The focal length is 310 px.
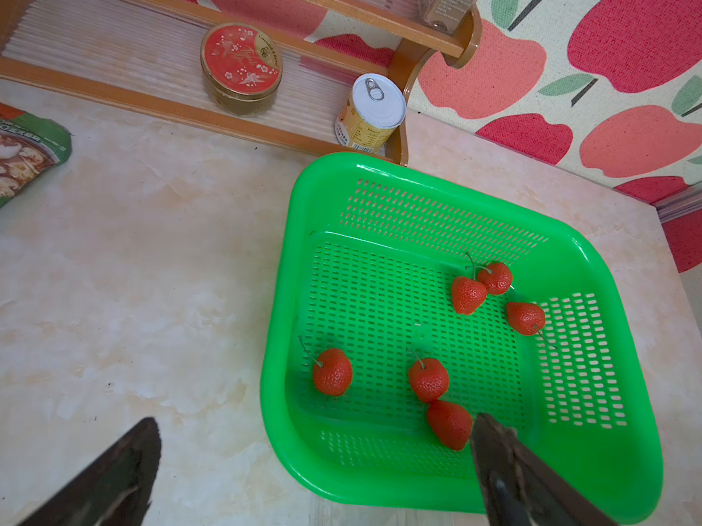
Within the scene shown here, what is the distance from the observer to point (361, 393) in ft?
1.05

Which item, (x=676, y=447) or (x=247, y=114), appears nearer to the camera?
(x=247, y=114)

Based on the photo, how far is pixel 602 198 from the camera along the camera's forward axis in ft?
2.08

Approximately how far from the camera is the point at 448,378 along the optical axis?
0.32m

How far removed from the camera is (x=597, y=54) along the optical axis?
0.47m

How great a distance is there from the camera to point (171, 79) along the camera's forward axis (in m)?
0.36

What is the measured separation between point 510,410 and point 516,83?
17.53 inches

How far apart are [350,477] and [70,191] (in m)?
0.35

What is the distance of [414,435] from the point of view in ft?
1.06

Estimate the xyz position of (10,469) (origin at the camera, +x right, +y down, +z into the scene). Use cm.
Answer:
(-25.0, 14.3, 19.8)

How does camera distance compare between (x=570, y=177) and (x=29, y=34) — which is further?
(x=570, y=177)

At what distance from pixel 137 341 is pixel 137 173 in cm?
16.9

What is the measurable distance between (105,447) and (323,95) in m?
0.46

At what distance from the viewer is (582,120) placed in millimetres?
566

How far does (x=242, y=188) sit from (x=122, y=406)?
0.23 meters

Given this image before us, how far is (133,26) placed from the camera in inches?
14.10

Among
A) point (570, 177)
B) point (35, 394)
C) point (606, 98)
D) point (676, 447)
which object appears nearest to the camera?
point (35, 394)

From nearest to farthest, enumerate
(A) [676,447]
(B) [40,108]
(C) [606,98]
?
(B) [40,108] → (A) [676,447] → (C) [606,98]

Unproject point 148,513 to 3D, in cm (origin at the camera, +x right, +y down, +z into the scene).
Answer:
(-15.8, 18.3, 22.4)

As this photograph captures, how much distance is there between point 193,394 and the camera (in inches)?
10.29

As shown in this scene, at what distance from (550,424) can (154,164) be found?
51.9cm

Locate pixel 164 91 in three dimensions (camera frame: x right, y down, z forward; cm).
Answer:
(-23.0, -19.8, 34.7)

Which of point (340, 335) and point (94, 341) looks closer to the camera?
point (94, 341)
